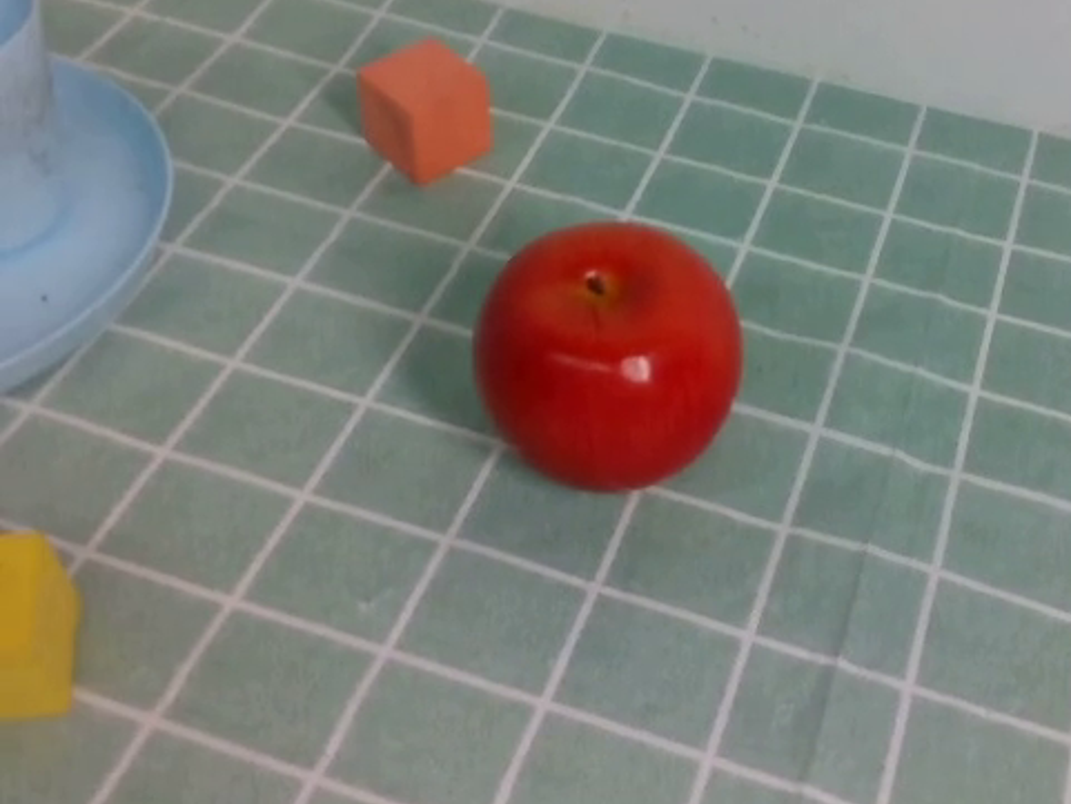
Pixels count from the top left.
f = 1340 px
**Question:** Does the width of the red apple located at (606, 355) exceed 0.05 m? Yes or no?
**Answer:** yes

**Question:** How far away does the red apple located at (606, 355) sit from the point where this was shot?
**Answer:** about 0.376 m

